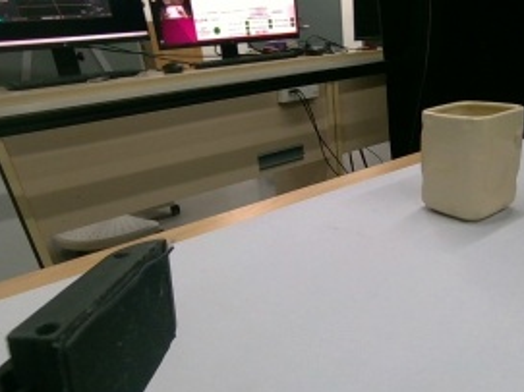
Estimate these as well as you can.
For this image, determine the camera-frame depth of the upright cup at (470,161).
Relative to the camera, the upright cup at (470,161) sits at a depth of 0.402 m.
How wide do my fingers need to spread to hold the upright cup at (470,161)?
The upright cup at (470,161) has a width of 0.096 m.
